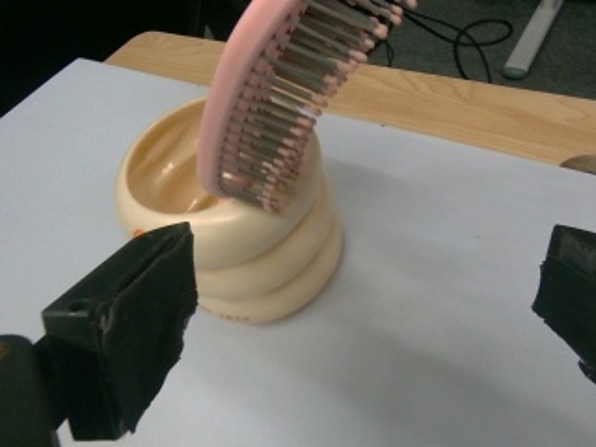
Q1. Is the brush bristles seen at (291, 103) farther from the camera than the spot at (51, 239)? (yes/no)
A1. no

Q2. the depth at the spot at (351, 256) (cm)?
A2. 25 cm

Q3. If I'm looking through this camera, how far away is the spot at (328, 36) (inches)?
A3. 4 in

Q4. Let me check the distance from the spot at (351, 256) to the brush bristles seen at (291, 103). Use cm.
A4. 15 cm

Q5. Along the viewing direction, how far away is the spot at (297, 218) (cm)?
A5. 18 cm

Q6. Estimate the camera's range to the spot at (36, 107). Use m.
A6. 0.46 m

